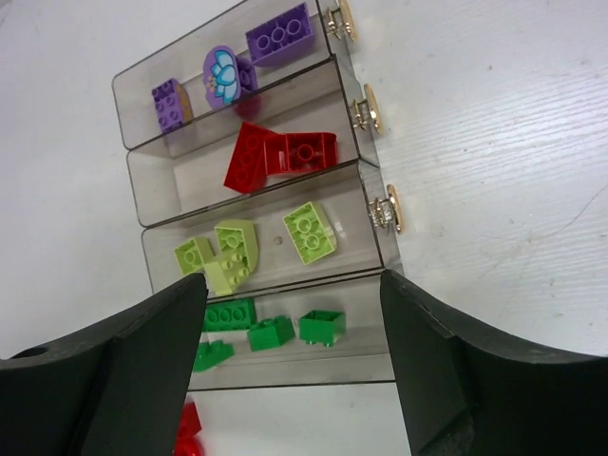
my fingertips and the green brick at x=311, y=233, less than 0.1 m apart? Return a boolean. false
